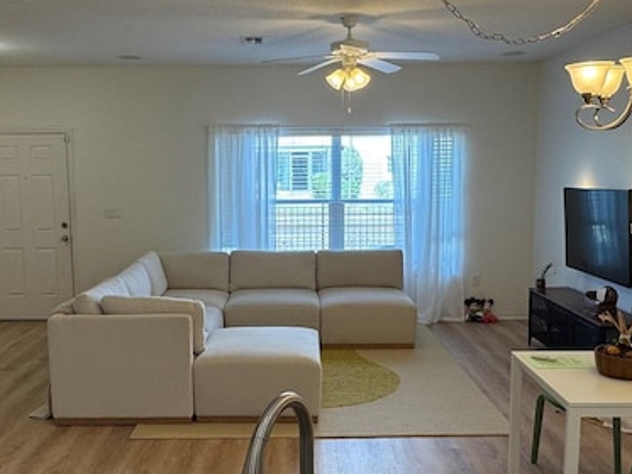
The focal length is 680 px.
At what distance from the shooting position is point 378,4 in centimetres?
431

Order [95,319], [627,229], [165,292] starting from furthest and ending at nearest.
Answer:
[165,292], [627,229], [95,319]

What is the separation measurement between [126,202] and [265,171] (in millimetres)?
1466

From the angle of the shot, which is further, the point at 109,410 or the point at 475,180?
the point at 475,180

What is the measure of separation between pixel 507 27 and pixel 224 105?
9.68 ft

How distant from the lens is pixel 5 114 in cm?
677

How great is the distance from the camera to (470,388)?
16.0 ft

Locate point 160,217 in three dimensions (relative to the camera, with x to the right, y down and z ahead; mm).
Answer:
(-1608, -199, 6981)

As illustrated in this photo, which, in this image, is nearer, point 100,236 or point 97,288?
point 97,288

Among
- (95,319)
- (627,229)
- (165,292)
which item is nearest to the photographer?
(95,319)

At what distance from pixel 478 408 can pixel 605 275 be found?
5.11 feet

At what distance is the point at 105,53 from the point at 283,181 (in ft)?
6.91

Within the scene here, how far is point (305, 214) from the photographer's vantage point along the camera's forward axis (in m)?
7.01

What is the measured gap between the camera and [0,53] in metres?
5.89

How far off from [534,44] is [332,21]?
2.05m

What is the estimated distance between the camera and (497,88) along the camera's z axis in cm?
694

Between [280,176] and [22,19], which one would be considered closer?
[22,19]

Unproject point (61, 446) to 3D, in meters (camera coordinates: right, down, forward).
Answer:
(-1.46, 1.20, 3.85)

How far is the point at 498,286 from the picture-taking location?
23.5 ft

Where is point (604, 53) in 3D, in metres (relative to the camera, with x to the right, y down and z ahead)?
(2.23, -1.43, 5.43)

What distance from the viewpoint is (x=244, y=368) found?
13.7 feet

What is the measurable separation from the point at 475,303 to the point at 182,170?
130 inches

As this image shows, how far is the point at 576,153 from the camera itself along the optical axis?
19.8ft
